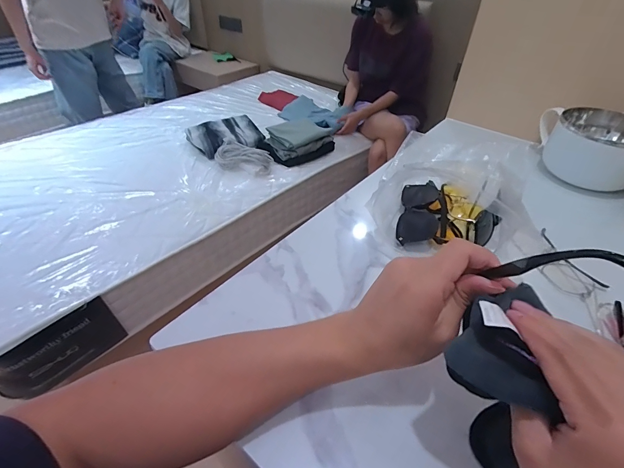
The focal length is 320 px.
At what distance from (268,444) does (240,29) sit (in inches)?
111.21

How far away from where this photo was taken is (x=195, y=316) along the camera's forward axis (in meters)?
0.364

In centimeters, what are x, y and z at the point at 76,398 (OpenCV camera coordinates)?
(-17.2, 12.0, 23.6)

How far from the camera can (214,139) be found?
1.427 metres

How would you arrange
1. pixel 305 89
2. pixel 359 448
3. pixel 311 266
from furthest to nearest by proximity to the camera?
1. pixel 305 89
2. pixel 311 266
3. pixel 359 448

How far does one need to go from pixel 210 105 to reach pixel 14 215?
1141 mm

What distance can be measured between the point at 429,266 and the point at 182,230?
1.018 metres

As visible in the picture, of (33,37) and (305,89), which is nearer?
(33,37)

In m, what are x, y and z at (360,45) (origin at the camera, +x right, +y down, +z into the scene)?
(0.248, -0.958, 1.645)

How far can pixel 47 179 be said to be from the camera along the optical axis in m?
1.264

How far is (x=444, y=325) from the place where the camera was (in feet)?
0.788

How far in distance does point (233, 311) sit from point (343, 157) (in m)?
1.306

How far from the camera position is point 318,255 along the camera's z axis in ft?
1.438

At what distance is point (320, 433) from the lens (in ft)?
0.906

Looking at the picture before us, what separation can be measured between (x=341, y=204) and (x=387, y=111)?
1.325m

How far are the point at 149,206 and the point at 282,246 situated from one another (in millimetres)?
909

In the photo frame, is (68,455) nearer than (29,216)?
Yes

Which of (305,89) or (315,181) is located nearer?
(315,181)

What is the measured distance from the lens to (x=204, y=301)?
379 mm

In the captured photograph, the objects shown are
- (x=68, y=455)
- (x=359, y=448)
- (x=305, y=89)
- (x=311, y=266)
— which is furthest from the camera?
(x=305, y=89)

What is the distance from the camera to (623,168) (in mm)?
519

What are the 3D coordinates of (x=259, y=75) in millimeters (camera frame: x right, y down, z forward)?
(-375, -1127, 2297)

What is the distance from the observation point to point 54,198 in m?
1.174
